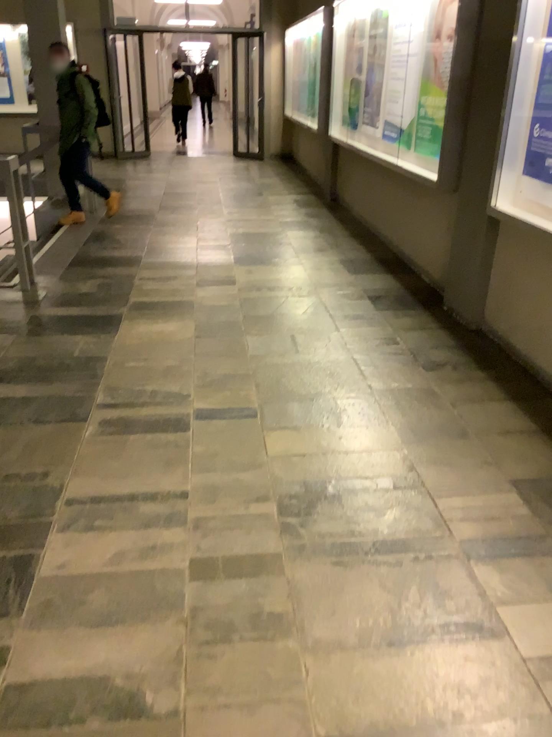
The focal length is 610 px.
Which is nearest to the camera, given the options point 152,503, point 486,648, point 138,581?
point 486,648

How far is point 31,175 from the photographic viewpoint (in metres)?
4.31

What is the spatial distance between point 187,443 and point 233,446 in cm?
19

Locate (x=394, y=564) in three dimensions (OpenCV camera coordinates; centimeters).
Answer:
(38, 64, 193)

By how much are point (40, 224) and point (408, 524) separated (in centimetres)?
379

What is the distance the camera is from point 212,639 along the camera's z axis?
5.42 ft

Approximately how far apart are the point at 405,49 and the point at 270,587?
4.26 meters

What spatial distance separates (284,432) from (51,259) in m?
3.02

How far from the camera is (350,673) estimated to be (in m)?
1.57

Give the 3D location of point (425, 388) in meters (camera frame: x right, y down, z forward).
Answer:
(0.76, 0.14, 3.06)

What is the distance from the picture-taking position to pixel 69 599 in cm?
177

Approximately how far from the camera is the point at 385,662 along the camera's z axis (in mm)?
1599

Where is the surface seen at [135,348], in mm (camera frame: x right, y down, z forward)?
(-783, -68, 3420)

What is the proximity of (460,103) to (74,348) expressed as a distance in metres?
2.72

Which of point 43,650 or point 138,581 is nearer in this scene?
point 43,650

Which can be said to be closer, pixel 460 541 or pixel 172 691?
pixel 172 691

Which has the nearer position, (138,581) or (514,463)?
(138,581)

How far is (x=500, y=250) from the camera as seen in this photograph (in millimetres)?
3504

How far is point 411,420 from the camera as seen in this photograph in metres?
2.77

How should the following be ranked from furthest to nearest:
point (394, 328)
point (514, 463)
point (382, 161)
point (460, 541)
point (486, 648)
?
point (382, 161)
point (394, 328)
point (514, 463)
point (460, 541)
point (486, 648)

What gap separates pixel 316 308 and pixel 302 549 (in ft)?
7.57

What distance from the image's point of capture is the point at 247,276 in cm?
462

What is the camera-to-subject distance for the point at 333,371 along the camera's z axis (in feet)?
10.5
